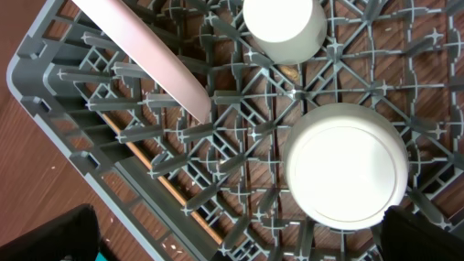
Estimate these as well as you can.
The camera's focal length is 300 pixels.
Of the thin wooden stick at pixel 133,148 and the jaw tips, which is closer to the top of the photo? the thin wooden stick at pixel 133,148
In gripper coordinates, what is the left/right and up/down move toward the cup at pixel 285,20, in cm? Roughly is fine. right: 4 centimeters; up: 4 centimeters
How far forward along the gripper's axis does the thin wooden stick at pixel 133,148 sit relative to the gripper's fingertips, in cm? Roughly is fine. 26 centimeters
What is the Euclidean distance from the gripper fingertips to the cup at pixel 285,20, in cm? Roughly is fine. 18 centimeters
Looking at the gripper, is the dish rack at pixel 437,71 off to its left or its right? right
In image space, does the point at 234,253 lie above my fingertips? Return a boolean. false
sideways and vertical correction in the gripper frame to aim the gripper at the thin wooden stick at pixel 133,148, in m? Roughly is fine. left: 0.14 meters; down: 0.13 meters
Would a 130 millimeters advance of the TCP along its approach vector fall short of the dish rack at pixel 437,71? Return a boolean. true
